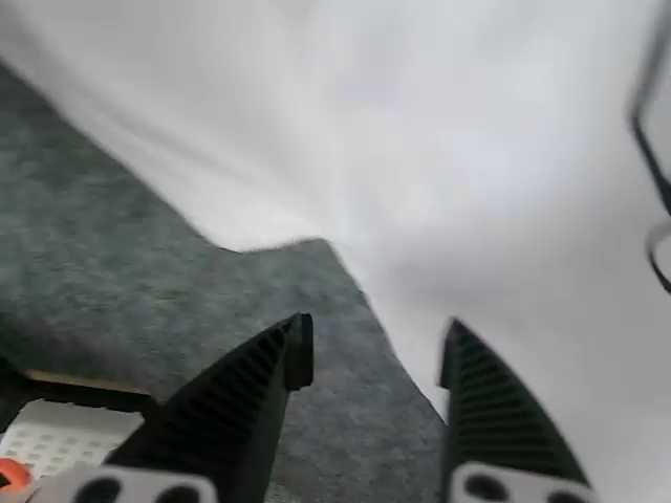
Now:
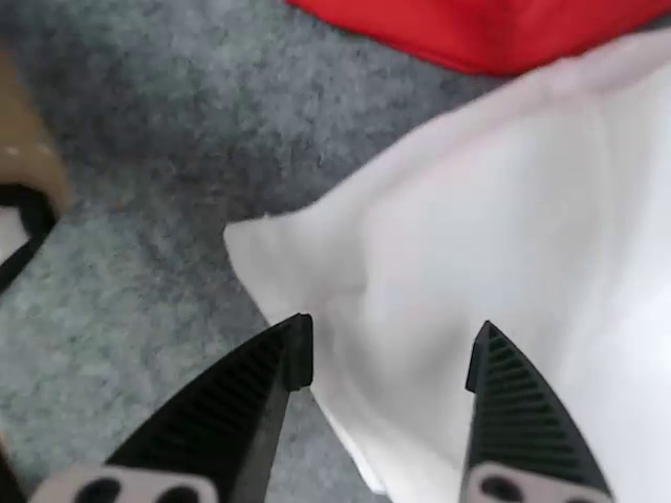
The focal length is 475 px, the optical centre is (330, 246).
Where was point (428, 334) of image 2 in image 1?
[208, 74]
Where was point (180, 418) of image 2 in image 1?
on the gripper
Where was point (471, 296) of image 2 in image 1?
[228, 16]
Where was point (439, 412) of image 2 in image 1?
[259, 162]
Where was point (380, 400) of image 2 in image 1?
[197, 162]
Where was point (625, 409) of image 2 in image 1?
[444, 112]
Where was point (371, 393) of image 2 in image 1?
[185, 155]
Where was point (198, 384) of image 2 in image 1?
on the gripper
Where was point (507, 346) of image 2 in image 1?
on the gripper
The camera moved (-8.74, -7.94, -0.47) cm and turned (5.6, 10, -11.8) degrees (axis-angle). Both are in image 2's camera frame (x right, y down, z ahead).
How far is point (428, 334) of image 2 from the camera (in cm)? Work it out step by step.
In image 1: (208, 74)
Lens distortion: small
Without the rotation = (208, 74) rotated by (-5.6, -10, 11.8) degrees = (156, 87)
Disparity in x = 156 - 428 = -272 px
Pixels from centre = 156 - 330 = -174 px
Depth = (focal length * move right - pixels from centre * move ahead) / disparity = (475 * (-8.74) - (-174) * (-0.47)) / (-272) = (-4151.5 - 81.78) / (-272) = -4233.28 / (-272) = 15.6 cm
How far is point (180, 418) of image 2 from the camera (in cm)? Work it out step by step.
In image 1: it moves with the camera, so can't triangulate
Depth by eye ≈ 8.9 cm
